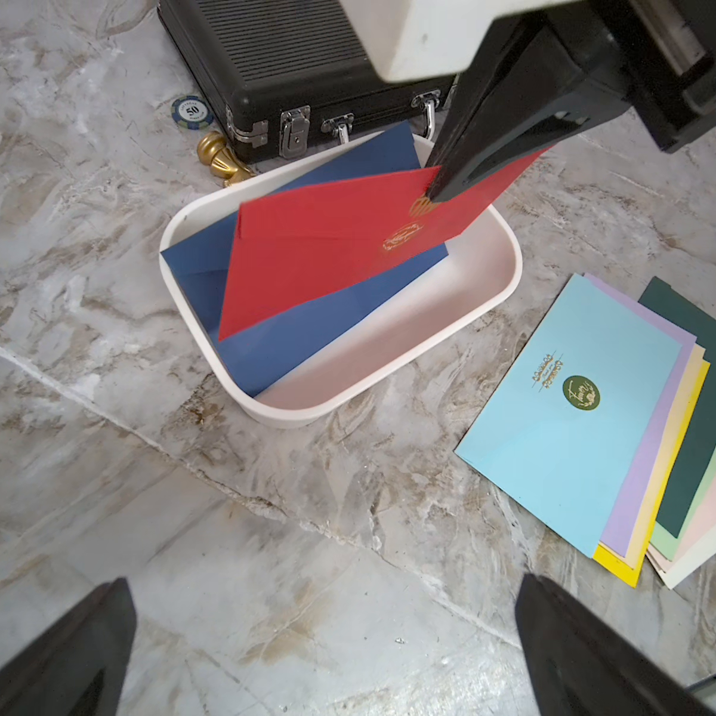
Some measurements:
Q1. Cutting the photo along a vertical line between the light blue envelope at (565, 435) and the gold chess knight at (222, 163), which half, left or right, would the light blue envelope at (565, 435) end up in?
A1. Right

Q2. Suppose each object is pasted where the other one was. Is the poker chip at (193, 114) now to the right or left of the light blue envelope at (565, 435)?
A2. Right

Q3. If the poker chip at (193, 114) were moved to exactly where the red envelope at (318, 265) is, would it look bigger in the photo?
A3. Yes

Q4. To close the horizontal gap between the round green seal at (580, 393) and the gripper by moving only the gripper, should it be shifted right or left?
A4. Right

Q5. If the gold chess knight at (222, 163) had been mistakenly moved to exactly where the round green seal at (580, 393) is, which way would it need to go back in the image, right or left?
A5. Left

